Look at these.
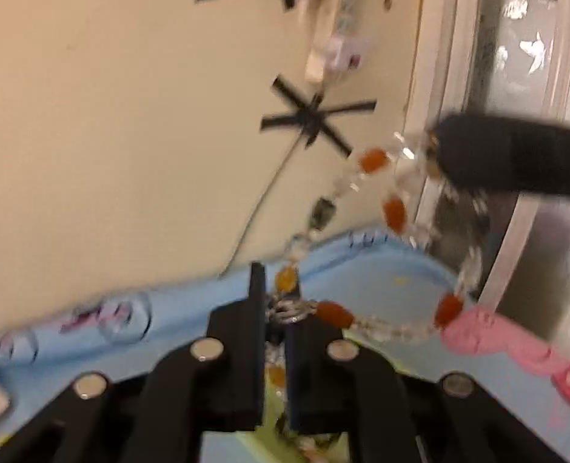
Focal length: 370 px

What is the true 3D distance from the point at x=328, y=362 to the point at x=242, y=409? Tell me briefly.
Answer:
Looks like 0.023 metres.
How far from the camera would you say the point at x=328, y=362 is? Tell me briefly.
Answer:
That's 0.085 metres.
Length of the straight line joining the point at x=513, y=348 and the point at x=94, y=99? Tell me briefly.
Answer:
Roughly 0.620 metres.
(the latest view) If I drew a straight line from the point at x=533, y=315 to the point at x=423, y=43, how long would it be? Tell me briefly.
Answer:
Estimated: 0.537 metres.
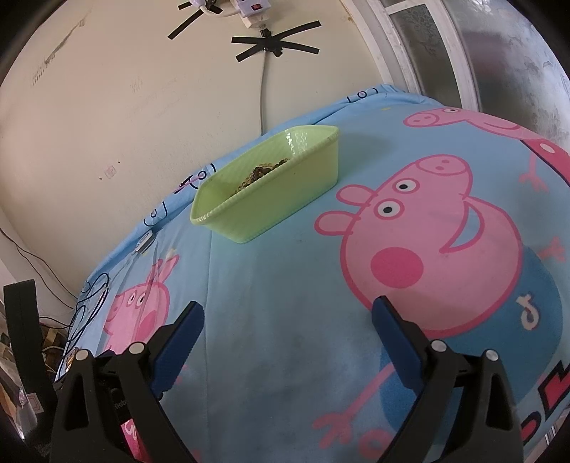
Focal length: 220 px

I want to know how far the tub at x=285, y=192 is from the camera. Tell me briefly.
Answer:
Close to 0.198 metres.
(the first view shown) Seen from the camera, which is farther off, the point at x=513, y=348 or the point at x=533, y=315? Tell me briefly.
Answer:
Probably the point at x=533, y=315.
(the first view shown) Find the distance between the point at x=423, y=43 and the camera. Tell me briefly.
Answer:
0.585 metres from the camera.
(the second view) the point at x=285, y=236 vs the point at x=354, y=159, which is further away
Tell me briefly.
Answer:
The point at x=354, y=159 lies farther out.
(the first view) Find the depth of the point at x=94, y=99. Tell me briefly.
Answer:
Depth: 0.316 metres.
